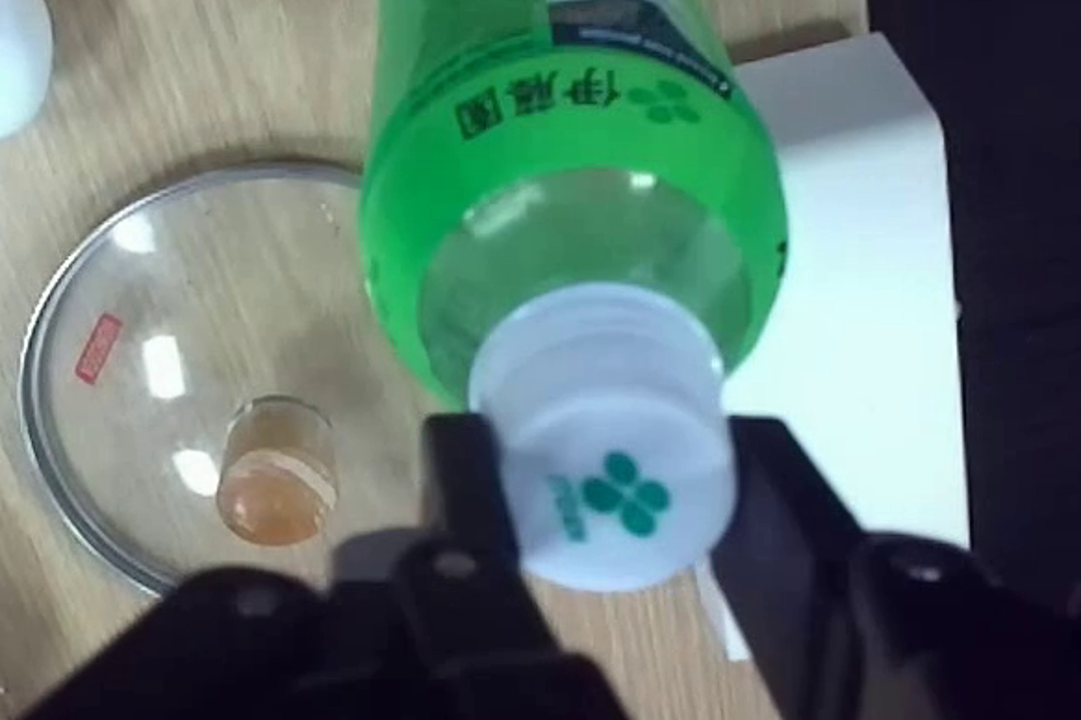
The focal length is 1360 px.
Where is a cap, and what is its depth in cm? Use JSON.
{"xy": [597, 372], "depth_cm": 15.5}
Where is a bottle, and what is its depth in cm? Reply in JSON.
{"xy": [572, 182], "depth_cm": 17.6}
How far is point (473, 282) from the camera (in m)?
0.178
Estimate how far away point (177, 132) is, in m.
0.411
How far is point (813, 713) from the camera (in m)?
0.141
